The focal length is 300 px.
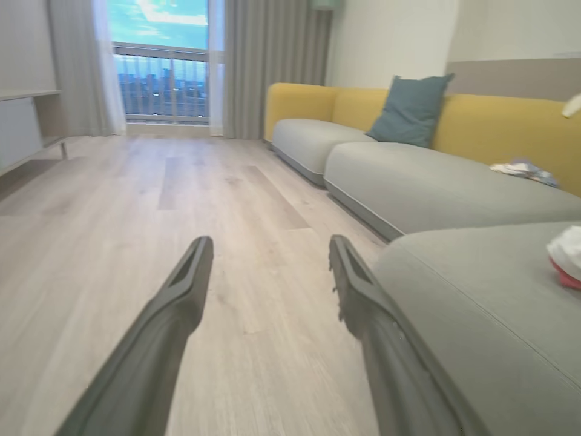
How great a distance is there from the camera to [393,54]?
258.8 cm

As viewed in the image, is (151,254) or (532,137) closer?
(151,254)

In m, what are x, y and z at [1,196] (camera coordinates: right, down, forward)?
(-1.512, -0.111, 1.439)

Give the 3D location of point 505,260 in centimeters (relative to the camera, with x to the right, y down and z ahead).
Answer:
(37.3, 7.4, 52.1)

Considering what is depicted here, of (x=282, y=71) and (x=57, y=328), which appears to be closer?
(x=57, y=328)

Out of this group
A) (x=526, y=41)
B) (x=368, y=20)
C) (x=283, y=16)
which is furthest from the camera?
(x=283, y=16)

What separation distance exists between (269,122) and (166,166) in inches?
49.08

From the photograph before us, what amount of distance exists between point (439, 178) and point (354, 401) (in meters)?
0.83

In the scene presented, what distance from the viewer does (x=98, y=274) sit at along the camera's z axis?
96.4cm

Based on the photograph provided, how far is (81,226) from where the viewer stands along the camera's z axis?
1243mm

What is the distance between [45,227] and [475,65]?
2.49 metres

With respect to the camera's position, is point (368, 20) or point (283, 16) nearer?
point (368, 20)

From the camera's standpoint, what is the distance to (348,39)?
3.25 meters

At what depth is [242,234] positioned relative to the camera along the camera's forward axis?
4.331 feet

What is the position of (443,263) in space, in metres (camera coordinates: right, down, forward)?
(0.273, 0.081, 0.541)

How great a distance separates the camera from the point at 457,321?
46.6 centimetres

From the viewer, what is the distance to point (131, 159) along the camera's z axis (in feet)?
7.62

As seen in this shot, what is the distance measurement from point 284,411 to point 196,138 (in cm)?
323.8

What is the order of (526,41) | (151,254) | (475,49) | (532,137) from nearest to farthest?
(151,254) < (532,137) < (526,41) < (475,49)

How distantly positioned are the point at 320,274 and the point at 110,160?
2012 millimetres

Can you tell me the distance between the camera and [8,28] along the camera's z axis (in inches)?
75.71

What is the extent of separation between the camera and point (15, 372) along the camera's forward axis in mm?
617

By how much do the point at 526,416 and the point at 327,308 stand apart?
59.3 centimetres
